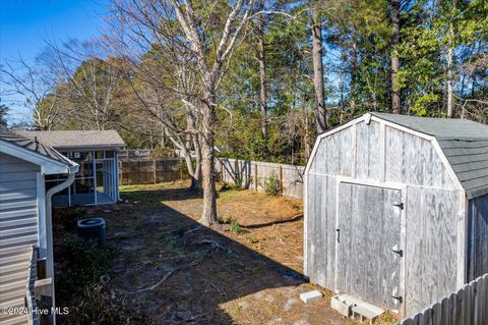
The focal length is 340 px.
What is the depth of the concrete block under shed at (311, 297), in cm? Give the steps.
Edge pixels: (300, 299), (321, 293)
Real size ≈ 40.2 cm
Size in the image = √((321 - 300)² + (299 - 293)²) = 22 px
Depth = focal length · real size / size in the image = 340 · 40.2 / 22 = 621.3 cm
